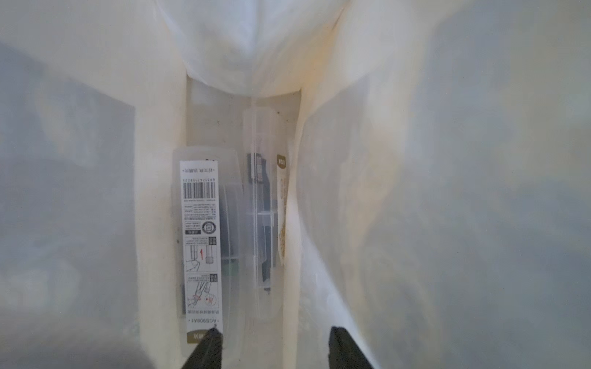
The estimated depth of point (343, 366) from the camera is 8.1 cm.
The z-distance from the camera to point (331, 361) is 9.7 cm.
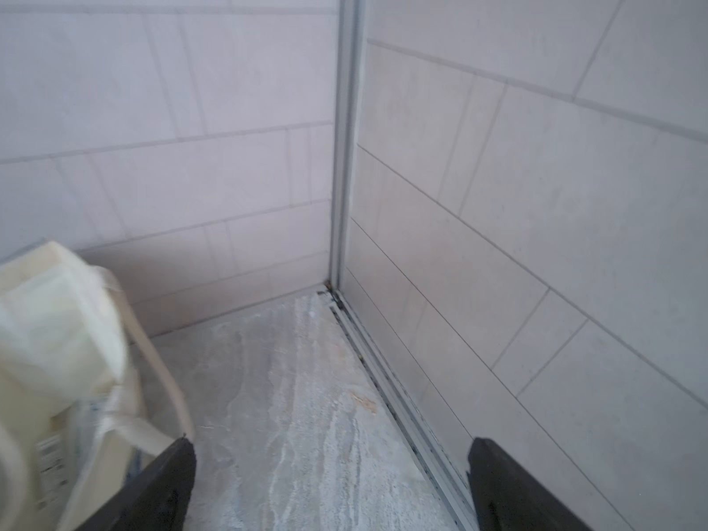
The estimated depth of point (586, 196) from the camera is 22.0 cm.
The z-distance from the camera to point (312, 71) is 43.9 cm.
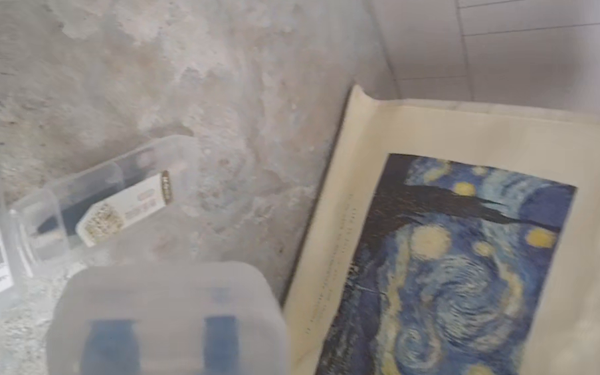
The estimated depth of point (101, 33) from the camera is 23.3 cm.
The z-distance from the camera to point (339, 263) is 44.7 cm.
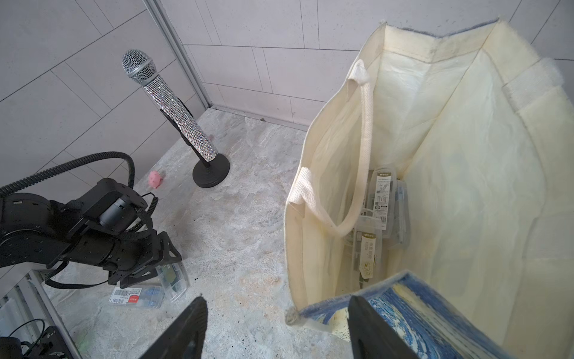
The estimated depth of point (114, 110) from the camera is 61.0 cm.
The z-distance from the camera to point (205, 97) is 82.3 cm.
